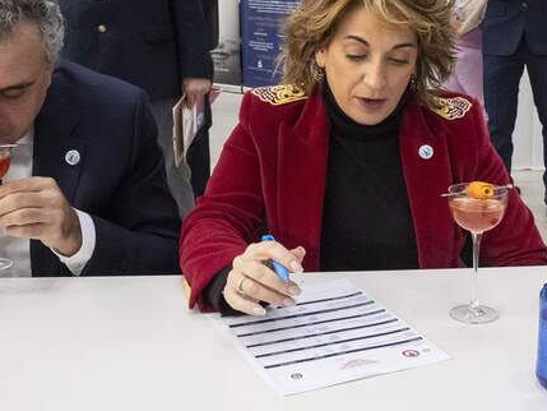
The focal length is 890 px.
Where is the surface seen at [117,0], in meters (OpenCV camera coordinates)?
(-0.58, -0.77, 3.41)

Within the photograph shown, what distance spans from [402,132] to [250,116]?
0.99ft

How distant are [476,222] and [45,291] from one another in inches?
28.6

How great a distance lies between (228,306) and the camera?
1.42 metres

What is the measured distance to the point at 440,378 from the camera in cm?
118

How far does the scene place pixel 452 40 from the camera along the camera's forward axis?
5.93 ft

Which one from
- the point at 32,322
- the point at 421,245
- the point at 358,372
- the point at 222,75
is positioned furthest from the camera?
the point at 222,75

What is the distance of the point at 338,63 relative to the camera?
1708 millimetres

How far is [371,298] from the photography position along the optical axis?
149 cm

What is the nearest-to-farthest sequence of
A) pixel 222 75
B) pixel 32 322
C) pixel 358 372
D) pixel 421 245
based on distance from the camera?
pixel 358 372, pixel 32 322, pixel 421 245, pixel 222 75

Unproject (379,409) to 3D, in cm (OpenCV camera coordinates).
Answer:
(13, 25, 111)

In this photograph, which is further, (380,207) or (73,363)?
(380,207)

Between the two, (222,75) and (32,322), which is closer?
(32,322)

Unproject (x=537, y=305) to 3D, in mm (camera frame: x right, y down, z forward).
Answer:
(428, 163, 1421)

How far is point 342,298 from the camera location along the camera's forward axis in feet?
4.89

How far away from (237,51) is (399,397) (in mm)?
6079

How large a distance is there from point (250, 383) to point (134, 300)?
1.25 feet

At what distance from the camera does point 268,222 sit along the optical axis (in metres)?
1.78

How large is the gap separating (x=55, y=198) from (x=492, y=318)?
0.75 m

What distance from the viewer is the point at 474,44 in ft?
18.2

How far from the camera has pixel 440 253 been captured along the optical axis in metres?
1.78

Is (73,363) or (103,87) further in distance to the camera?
(103,87)

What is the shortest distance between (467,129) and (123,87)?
725mm
